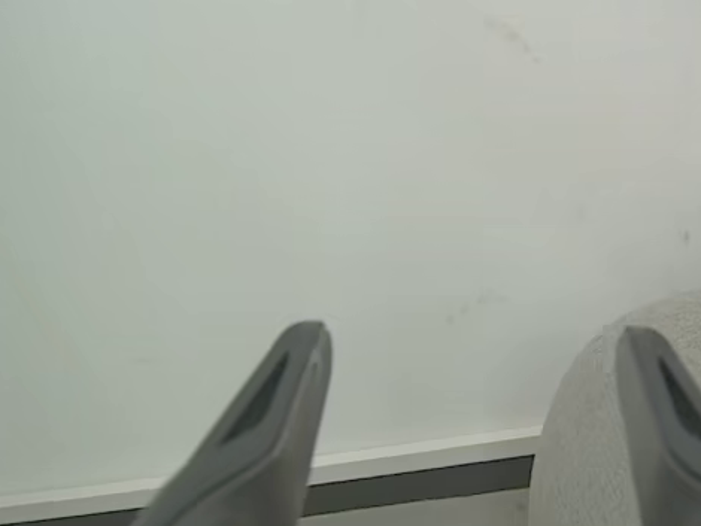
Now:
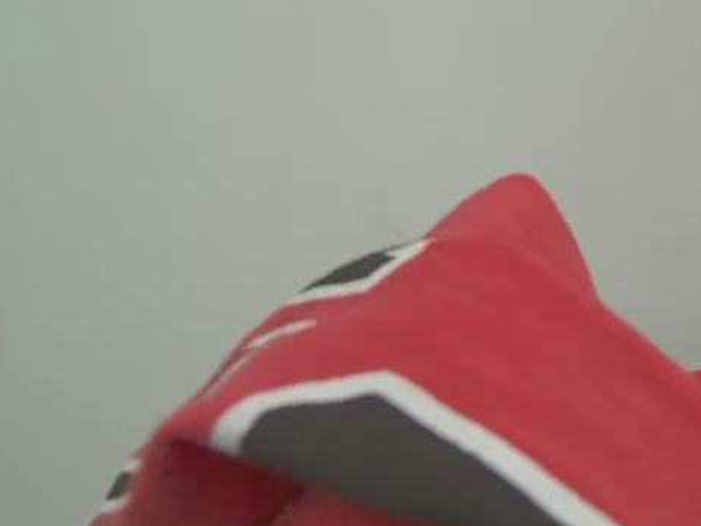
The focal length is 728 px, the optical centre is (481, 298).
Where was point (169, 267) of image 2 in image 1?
[231, 100]
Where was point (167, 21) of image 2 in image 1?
out of view
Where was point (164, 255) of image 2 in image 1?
[224, 84]
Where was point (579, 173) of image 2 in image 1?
out of view
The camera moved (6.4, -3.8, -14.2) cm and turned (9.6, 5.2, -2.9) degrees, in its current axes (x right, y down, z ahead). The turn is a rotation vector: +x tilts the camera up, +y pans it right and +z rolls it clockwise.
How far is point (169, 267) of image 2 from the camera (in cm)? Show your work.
Same point in image 1: (231, 100)
Lens distortion: small
Without the rotation = (231, 100) rotated by (-9.6, -5.2, 2.9) degrees = (172, 208)
Shift in y = 208 - 267 = -59 px
Pixels from centre = 208 - 298 = -90 px
Depth = (focal length * move down - pixels from centre * move ahead) / shift = (728 * (-3.8) - (-90) * (-14.2)) / (-59) = (-2766.4 - 1278) / (-59) = -4044.4 / (-59) = 68.5 cm
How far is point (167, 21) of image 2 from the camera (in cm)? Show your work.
Same point in image 1: out of view, so can't triangulate
Depth: about 60.7 cm
